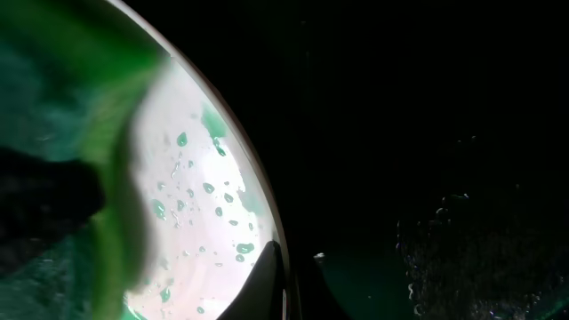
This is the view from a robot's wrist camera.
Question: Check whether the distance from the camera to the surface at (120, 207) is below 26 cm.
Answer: Yep

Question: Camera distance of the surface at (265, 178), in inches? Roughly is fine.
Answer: 4 in

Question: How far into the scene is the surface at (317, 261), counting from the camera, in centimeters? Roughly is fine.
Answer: 10 cm

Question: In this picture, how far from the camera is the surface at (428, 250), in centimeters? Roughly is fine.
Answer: 9 cm

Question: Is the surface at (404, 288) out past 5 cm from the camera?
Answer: Yep

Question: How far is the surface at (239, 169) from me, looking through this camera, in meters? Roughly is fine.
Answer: 0.10 m

